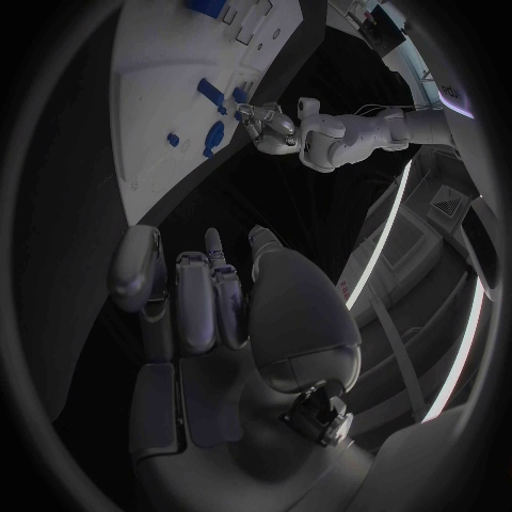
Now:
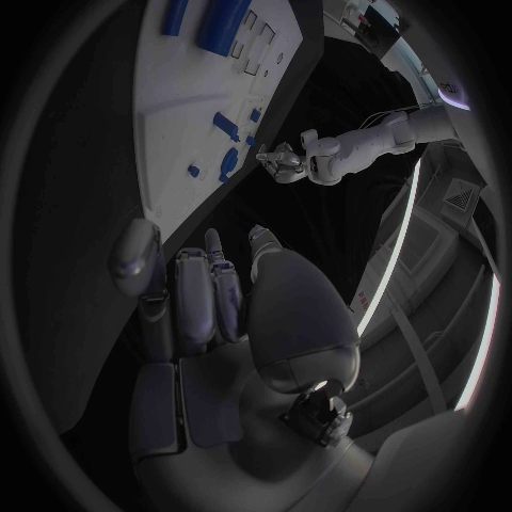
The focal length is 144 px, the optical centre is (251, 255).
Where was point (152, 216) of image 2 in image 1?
[126, 187]
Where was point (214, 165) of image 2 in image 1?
[198, 137]
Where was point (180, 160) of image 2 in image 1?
[159, 127]
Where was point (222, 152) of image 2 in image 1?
[207, 123]
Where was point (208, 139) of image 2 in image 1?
[192, 107]
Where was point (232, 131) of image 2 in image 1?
[217, 100]
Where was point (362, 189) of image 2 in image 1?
[350, 180]
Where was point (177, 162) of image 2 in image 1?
[156, 129]
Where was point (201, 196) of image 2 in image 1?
[182, 170]
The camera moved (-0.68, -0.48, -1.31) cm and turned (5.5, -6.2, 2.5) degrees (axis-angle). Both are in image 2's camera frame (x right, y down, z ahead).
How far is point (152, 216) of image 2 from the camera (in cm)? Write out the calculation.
Same point in image 1: (126, 187)
Lens distortion: too large to triangulate
Depth by eye ≈ 17.8 cm
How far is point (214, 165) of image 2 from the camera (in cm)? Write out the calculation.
Same point in image 1: (198, 137)
Lens distortion: too large to triangulate
Depth by eye ≈ 28.7 cm
